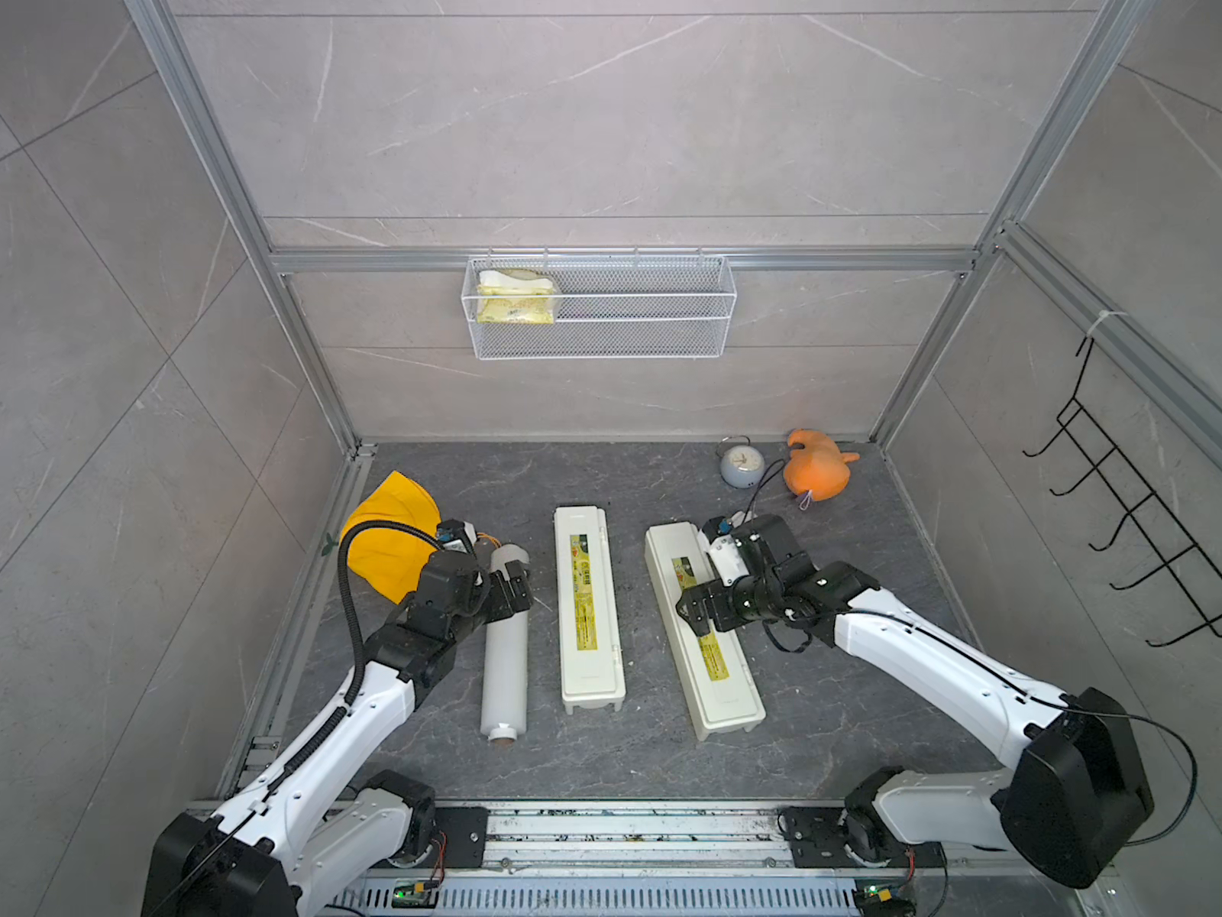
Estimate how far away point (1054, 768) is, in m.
0.399
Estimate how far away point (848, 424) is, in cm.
125.2
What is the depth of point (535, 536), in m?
1.077
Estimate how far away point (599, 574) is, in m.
0.920
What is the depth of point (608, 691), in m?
0.810
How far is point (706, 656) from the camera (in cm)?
82.5
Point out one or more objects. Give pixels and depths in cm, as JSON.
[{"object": "white wire mesh basket", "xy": [693, 313], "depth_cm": 89.6}, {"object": "yellow wipes packet", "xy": [506, 296], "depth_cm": 88.9}, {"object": "black wire hook rack", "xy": [1183, 569], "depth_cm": 65.2}]
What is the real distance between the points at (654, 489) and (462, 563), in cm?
59.1
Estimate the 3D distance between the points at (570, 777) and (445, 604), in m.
0.368
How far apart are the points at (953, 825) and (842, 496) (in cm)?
65.6
